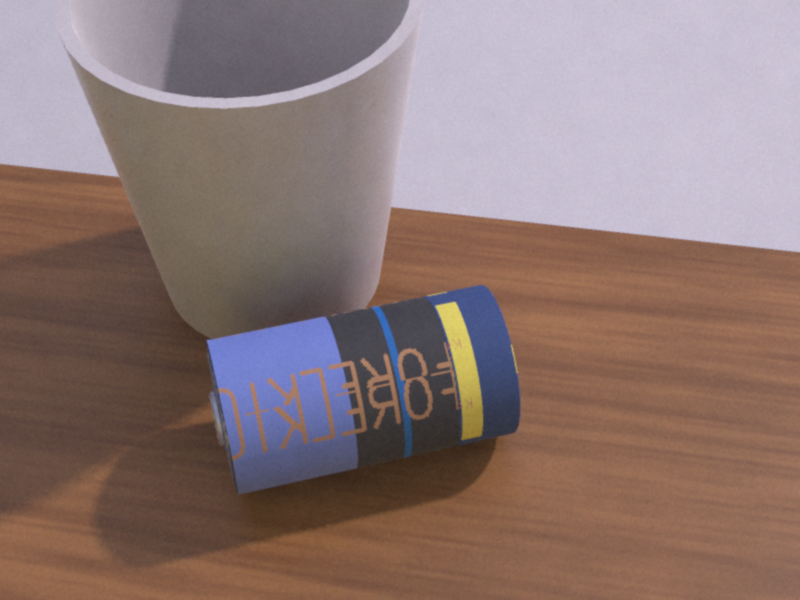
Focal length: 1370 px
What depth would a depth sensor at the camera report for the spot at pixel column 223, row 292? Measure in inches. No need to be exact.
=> Looks like 12 inches.
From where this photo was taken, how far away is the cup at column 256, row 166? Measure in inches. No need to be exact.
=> Somewhere near 11 inches.
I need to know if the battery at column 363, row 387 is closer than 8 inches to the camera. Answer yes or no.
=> no
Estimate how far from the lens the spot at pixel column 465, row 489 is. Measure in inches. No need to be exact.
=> About 12 inches.
